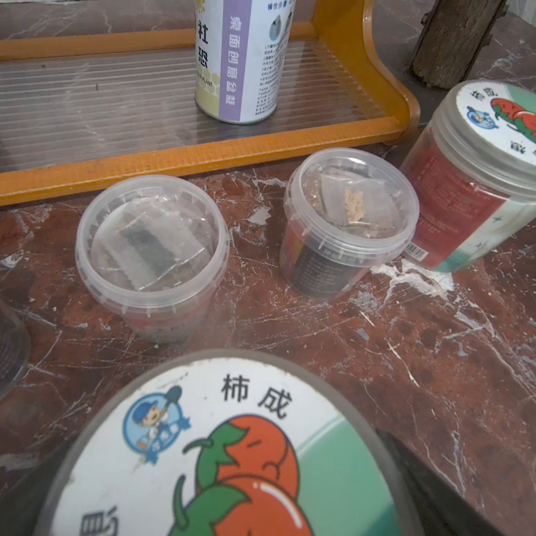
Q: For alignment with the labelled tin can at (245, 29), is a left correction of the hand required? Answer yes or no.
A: no
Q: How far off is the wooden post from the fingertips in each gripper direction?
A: 225 millimetres right, then 158 millimetres up, then 310 millimetres forward
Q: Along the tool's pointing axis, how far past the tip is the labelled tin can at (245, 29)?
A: 193 millimetres
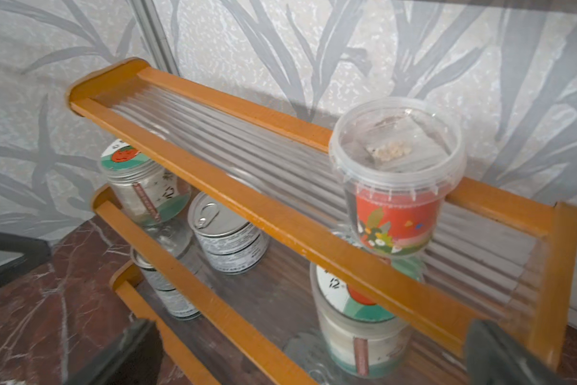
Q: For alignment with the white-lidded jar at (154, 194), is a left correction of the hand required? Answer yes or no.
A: yes
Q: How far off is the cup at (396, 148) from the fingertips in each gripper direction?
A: 42 millimetres right, then 14 millimetres up, then 85 millimetres forward
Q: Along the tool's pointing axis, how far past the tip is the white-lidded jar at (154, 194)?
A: 262 millimetres
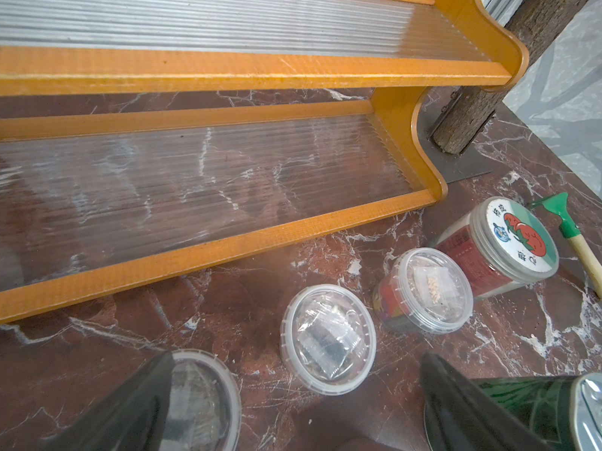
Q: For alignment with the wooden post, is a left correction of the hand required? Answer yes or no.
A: no
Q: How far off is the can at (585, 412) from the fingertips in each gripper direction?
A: 160 millimetres right, then 61 millimetres down, then 18 millimetres forward
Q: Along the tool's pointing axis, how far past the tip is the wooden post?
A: 287 millimetres
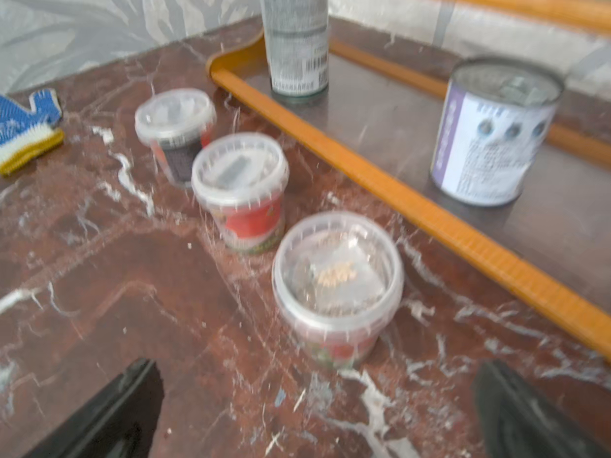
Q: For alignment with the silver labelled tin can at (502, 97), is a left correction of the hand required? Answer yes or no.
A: no
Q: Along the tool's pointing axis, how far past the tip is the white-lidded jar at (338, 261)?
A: 84 millimetres
